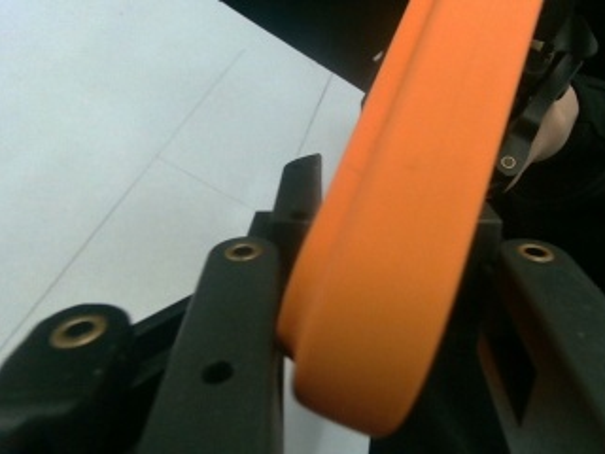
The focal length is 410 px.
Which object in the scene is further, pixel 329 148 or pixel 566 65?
pixel 329 148

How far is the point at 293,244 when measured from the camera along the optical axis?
0.087m

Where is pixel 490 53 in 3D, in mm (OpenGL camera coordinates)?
(31, 29, -66)

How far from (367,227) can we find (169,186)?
0.824 feet

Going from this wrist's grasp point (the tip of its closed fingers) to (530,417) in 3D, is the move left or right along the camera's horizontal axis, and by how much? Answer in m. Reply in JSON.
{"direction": "right", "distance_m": 0.023}

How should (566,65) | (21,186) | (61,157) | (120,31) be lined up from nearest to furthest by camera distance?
(566,65) → (21,186) → (61,157) → (120,31)

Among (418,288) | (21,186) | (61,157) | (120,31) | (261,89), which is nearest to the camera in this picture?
(418,288)

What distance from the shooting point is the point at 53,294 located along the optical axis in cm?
22.1

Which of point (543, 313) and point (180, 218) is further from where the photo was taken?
point (180, 218)

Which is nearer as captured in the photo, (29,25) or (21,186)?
(21,186)

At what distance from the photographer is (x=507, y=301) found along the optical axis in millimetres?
74

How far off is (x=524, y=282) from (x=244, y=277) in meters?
0.050

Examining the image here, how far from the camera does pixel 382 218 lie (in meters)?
0.062

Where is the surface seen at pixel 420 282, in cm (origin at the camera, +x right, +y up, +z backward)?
(1.7, -0.8, -5.9)

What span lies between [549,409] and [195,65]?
38.4 cm

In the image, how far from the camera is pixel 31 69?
29.3 cm

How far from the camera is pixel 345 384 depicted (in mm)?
60

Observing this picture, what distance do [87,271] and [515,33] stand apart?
0.770ft

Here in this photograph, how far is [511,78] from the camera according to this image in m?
0.064

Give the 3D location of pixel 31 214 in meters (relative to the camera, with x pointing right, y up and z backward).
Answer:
(-0.149, 0.007, -0.238)

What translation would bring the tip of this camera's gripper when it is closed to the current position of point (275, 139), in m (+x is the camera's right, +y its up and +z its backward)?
(-0.038, 0.074, -0.263)

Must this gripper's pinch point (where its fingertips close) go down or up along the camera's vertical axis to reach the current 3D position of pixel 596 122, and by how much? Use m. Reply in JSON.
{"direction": "up", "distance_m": 0.055}

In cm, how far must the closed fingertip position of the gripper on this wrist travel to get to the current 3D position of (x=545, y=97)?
10.3

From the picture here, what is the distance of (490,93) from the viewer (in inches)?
2.52

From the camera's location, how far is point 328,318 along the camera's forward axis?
0.060 metres

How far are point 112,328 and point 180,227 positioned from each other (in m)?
0.216

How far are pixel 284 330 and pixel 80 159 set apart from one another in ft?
0.831
